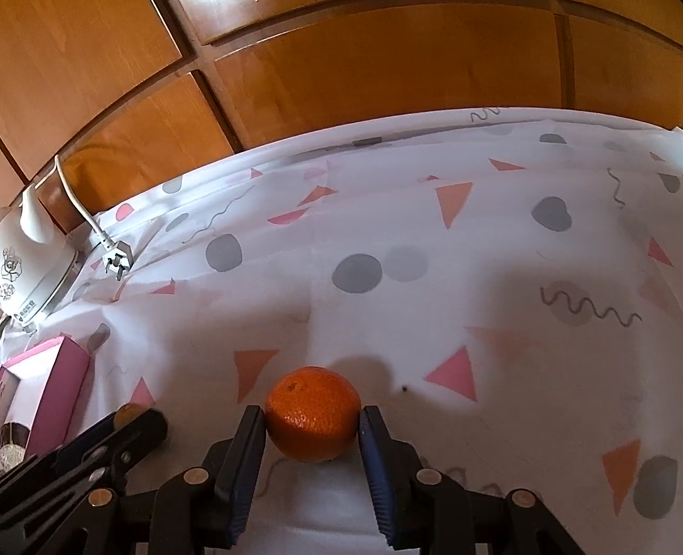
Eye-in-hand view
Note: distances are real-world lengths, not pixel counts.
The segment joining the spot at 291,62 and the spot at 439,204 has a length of 0.219 m.
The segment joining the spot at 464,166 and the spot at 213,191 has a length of 0.255 m.
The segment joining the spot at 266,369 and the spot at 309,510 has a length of 0.077 m.
